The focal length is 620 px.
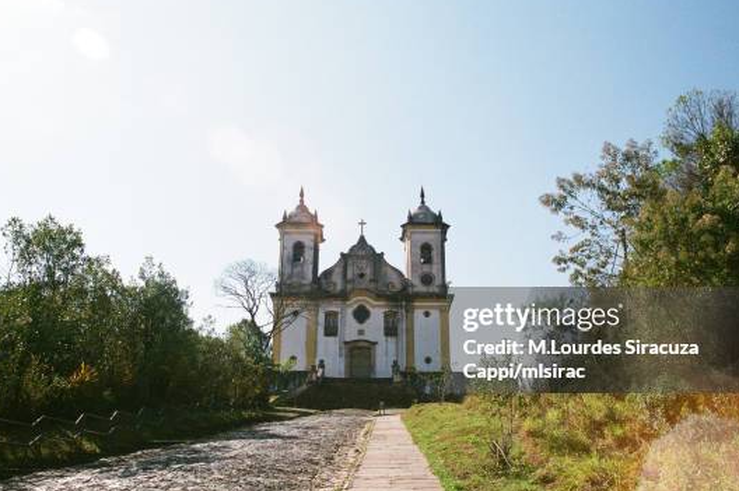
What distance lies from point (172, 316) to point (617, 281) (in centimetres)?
1522

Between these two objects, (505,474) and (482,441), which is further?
(482,441)

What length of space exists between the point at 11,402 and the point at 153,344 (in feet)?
24.0

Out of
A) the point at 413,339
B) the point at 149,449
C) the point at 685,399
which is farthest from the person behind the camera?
the point at 413,339

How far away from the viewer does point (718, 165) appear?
13.1 metres

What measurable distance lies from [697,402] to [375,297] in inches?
1214

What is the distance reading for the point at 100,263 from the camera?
842 inches

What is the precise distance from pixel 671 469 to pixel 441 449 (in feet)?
20.4

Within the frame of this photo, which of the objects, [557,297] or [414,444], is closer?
[414,444]

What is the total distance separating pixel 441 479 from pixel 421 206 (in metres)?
36.3

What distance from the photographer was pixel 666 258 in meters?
11.7

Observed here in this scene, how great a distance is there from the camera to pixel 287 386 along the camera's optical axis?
35883 mm

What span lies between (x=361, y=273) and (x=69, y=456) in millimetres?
32667

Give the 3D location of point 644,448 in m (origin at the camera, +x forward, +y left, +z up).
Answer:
(7.78, -3.47, -2.56)

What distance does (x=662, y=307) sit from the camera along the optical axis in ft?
39.6

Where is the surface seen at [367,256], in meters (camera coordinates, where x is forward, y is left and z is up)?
(44.22, 0.16, -0.81)

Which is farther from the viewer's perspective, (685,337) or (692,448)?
(685,337)

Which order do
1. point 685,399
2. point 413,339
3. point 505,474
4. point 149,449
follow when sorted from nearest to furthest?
point 505,474 → point 685,399 → point 149,449 → point 413,339

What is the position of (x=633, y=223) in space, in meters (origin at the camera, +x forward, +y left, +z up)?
(13.91, -5.95, 0.50)

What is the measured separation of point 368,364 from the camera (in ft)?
133

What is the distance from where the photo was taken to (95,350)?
61.3ft

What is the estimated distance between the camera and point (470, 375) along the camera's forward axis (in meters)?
12.6

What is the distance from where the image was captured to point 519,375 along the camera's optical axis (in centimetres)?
1231
